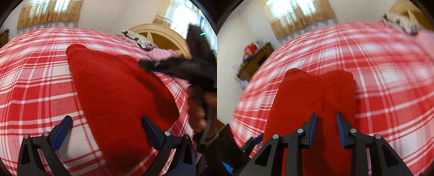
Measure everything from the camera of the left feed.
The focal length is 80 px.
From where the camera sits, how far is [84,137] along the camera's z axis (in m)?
0.098

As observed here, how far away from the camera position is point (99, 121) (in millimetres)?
99

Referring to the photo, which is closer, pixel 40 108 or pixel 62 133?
pixel 62 133

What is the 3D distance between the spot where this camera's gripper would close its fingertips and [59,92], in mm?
90

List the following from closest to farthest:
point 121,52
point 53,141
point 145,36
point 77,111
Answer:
1. point 53,141
2. point 77,111
3. point 121,52
4. point 145,36

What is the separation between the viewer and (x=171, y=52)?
25.95 inches

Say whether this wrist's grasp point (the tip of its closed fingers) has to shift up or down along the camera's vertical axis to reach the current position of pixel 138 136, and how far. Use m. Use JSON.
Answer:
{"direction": "down", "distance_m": 0.021}

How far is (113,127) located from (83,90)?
0.221 ft

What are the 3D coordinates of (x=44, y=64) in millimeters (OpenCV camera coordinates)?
(-164, -75, 168)

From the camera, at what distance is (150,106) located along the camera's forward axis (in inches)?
5.43

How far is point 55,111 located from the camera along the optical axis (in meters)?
0.108

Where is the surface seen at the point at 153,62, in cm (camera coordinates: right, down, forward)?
(8.1, -5.2, 11.8)

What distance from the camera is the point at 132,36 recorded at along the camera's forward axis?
908 millimetres

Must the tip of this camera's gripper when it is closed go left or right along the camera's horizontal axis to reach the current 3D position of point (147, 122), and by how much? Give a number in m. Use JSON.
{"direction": "right", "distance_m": 0.055}

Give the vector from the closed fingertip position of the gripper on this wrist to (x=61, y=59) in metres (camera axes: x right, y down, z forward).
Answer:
(-0.129, -0.129, 0.071)

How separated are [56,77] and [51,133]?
4.94 inches

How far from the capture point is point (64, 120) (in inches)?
3.55

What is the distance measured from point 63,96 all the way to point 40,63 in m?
0.138

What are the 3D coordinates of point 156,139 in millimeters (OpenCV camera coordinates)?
(54, 51, 66)

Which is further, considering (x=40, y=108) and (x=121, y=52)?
(x=121, y=52)

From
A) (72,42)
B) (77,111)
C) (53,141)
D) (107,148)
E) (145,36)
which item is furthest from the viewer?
(145,36)

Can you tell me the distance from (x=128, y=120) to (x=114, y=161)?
5.7cm

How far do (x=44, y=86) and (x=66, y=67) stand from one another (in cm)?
7.8

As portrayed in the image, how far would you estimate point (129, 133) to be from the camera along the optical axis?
8.9 cm

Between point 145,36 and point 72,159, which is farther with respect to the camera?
point 145,36

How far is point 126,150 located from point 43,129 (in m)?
0.113

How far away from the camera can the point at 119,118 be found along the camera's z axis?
0.324 ft
